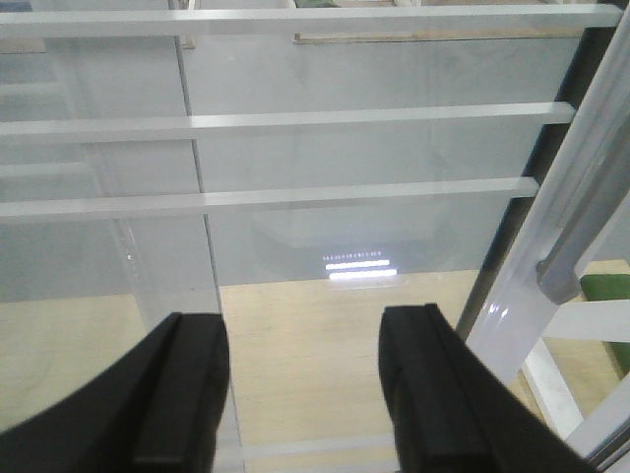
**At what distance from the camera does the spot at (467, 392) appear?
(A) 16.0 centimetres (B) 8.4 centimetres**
(B)

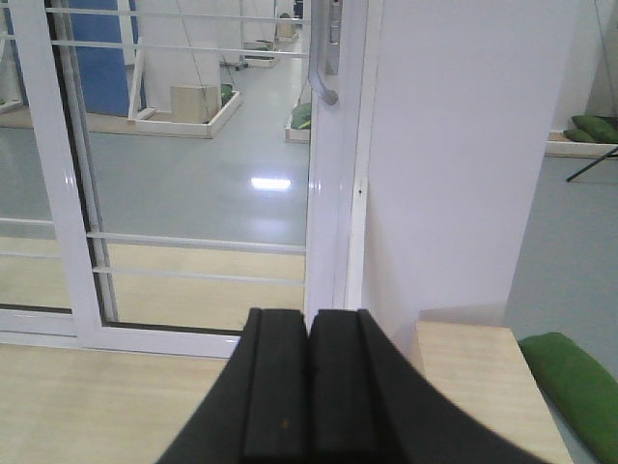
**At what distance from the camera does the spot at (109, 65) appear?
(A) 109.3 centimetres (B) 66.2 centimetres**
(A)

